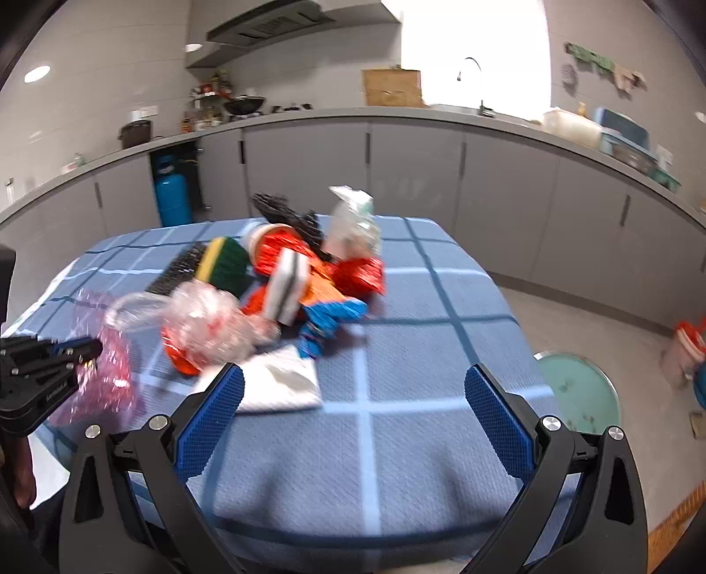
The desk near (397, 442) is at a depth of 16.8 centimeters.
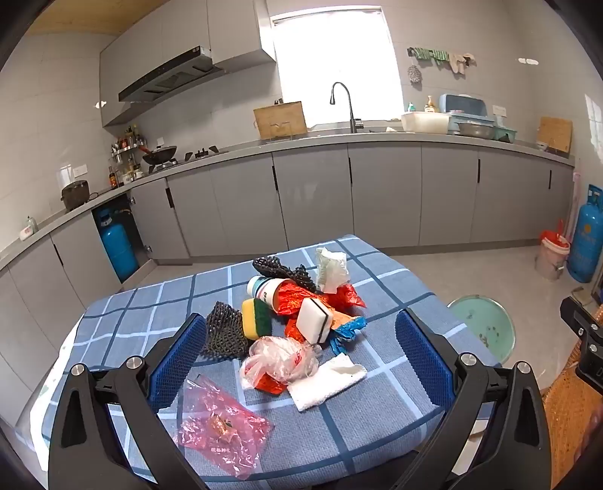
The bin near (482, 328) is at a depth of 47.9 centimeters.
